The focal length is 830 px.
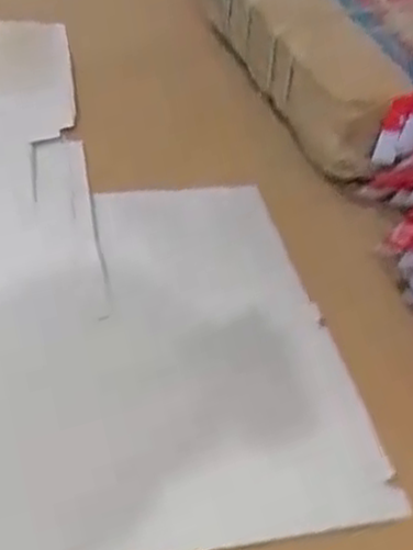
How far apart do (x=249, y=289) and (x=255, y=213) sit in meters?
0.098

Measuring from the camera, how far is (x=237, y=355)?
729 millimetres

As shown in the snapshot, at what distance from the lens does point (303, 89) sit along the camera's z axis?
896 mm

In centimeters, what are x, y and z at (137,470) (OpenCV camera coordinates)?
(-5.8, 16.4, 69.4)

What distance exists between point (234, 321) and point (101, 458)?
0.561 ft

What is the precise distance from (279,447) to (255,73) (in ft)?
1.764

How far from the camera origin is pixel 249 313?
759 millimetres

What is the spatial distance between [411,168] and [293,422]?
0.297 meters

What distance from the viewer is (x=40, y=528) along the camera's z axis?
0.672 meters

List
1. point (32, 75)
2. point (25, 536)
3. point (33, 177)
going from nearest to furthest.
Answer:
point (25, 536), point (33, 177), point (32, 75)

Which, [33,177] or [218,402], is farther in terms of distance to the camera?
[33,177]

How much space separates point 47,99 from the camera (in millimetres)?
1030

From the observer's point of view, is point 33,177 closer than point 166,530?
No

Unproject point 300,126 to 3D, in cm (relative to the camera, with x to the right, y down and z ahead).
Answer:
(10.6, -16.6, 92.7)

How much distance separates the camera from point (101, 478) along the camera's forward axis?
69.2 cm

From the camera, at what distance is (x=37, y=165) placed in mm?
934

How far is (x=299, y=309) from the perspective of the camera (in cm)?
74.8

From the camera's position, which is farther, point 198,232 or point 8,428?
point 198,232

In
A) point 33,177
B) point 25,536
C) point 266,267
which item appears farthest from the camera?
point 33,177

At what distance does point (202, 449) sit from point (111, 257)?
220 millimetres

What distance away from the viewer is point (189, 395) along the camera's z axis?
0.713m

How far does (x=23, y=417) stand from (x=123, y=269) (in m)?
0.179

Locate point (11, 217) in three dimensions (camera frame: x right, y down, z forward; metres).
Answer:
(-0.211, -0.062, 0.904)
